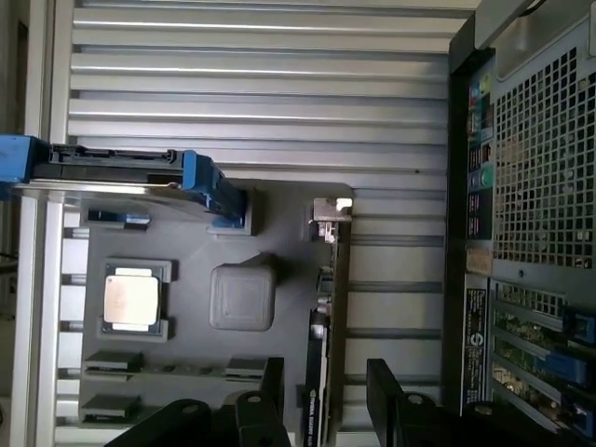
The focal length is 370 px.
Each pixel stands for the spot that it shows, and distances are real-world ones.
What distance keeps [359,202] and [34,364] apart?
1.016 ft

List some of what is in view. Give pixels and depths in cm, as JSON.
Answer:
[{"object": "gpu", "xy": [319, 372], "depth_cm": 23.0}, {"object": "square silver chip", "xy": [130, 302], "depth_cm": 28.9}]

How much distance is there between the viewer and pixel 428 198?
31.5 centimetres

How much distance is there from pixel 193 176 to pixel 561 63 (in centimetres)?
19.9

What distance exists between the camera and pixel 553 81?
19.8 centimetres

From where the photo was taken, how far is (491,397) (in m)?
0.285

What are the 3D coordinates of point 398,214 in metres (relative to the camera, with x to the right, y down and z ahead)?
(0.086, -0.011, 0.314)

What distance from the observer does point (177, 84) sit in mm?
316

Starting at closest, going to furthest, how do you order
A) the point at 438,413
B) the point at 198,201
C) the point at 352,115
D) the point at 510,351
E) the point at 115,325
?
the point at 438,413
the point at 198,201
the point at 510,351
the point at 115,325
the point at 352,115

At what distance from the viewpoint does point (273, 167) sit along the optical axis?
1.032 feet

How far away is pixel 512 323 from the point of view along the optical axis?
26.8cm

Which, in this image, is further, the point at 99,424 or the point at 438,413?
the point at 99,424

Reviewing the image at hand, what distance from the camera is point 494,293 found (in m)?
0.285

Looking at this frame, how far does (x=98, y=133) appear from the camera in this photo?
1.033 feet

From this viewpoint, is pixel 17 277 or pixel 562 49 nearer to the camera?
pixel 562 49

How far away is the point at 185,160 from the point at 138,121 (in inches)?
7.97

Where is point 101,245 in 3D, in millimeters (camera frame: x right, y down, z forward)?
(-164, 15, 305)

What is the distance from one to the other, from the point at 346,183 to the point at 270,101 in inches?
3.82
